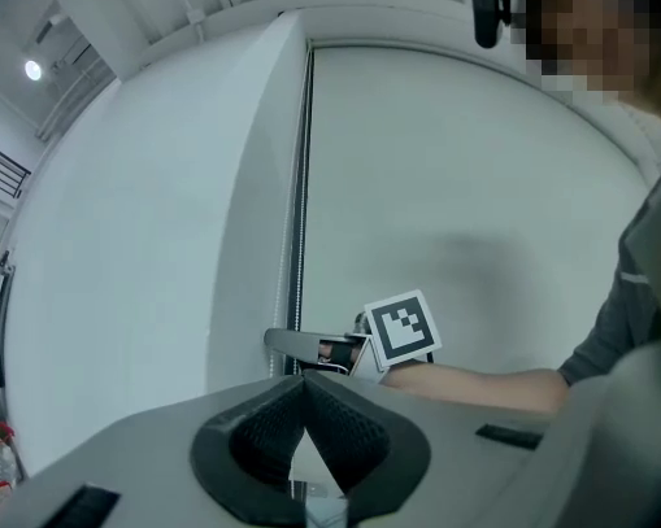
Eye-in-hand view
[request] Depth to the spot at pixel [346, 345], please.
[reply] about 0.201 m
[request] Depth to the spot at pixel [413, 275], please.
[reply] about 0.335 m
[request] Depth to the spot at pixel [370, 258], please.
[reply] about 0.349 m
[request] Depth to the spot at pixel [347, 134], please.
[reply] about 0.459 m
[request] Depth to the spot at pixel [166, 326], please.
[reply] about 0.121 m
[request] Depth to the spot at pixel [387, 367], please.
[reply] about 0.173 m
